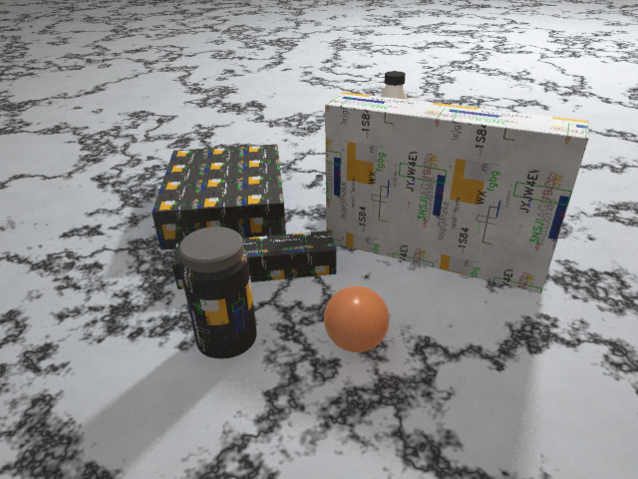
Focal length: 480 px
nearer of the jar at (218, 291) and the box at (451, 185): The jar.
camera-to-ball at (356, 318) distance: 46.0 centimeters.
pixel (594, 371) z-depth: 47.2 centimeters.
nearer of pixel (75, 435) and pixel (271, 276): Pixel (75, 435).
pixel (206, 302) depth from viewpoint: 44.6 centimeters.
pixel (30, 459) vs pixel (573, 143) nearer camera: Pixel (30, 459).
